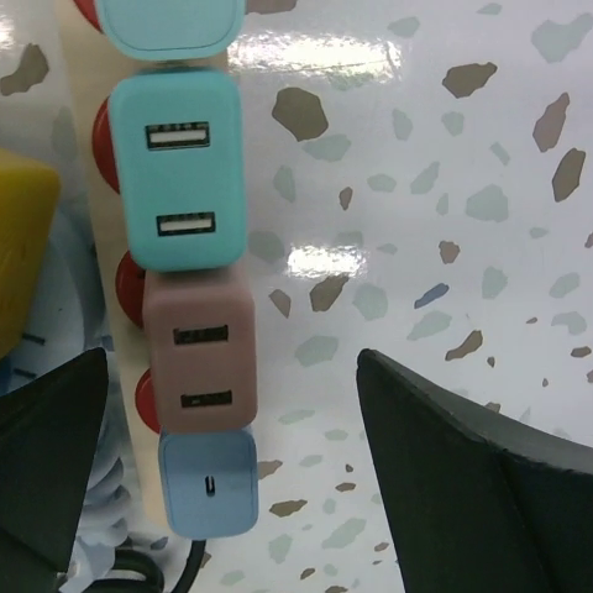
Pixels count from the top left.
### If this photo were printed on thin paper and viewed from the printed side, on which side would the teal USB plug located at (174, 173) be: right or left?
Left

### Does the teal USB plug located at (174, 173) lie within pixel columns 0 to width / 2?
Yes

### Does dragging the pinkish-brown USB plug located at (198, 352) leftward take it away from the middle of the image?
Yes

### If a ripple spread out evenly in all directions from the camera, which object would it pass first, the long beige power strip located at (122, 309) or the teal USB plug located at (174, 173)?
The teal USB plug

